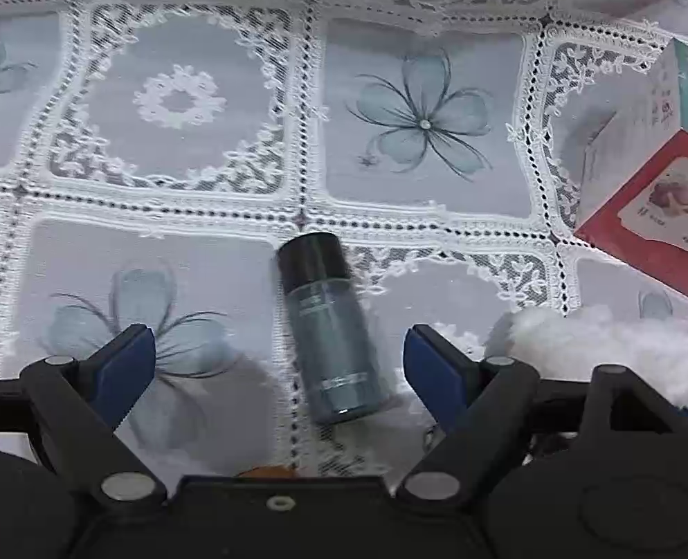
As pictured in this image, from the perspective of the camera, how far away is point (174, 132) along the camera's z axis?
220 mm

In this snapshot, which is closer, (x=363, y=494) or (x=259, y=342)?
(x=363, y=494)

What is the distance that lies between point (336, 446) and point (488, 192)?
0.456 ft

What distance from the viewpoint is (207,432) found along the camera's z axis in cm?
17.8

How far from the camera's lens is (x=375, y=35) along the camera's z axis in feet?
0.77

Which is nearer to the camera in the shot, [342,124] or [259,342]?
[259,342]

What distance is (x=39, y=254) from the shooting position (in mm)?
185

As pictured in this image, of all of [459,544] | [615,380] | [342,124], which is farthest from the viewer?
[342,124]

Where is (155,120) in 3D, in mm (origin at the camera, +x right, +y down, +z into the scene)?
(-88, -74, 221)

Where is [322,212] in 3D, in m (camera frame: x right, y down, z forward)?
(-0.009, -0.029, 0.221)

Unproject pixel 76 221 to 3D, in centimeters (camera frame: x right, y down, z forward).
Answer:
(-11.2, -2.2, 19.4)

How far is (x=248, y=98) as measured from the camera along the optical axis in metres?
0.24

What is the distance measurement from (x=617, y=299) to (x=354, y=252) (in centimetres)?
13.7

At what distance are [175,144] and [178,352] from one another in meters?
0.10

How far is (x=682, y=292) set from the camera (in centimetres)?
23.9

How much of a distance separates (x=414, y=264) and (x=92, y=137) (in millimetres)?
156

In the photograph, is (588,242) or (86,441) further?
(588,242)

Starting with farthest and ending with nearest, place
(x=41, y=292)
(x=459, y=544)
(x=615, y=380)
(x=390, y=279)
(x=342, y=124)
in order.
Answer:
(x=342, y=124), (x=390, y=279), (x=41, y=292), (x=615, y=380), (x=459, y=544)

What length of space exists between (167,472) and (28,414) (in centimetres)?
9.4

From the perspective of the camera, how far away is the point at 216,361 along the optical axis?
0.620 feet

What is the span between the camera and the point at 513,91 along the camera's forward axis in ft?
0.84

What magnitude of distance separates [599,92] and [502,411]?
233 millimetres

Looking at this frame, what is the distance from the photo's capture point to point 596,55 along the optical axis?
0.773 ft
